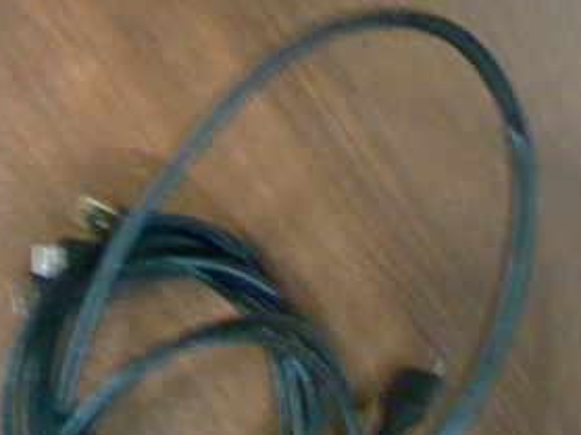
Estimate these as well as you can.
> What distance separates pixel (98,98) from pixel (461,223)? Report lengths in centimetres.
approximately 18 centimetres
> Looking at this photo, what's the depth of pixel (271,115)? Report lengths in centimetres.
approximately 30 centimetres
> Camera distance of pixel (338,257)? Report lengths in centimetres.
approximately 30 centimetres
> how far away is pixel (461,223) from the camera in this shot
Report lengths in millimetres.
approximately 340 millimetres
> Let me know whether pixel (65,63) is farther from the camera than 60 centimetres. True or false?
false
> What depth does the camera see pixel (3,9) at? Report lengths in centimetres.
approximately 26 centimetres
